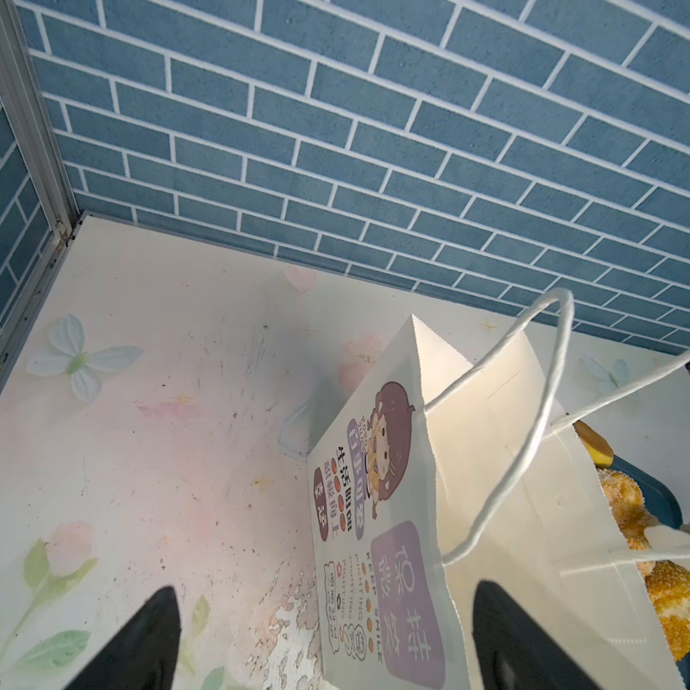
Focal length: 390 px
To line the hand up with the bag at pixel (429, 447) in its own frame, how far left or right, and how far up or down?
right 58 millimeters, down 38 millimeters
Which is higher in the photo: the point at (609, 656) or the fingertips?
the fingertips
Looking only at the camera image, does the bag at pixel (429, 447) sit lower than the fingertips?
no
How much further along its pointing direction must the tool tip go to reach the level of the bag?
108 millimeters
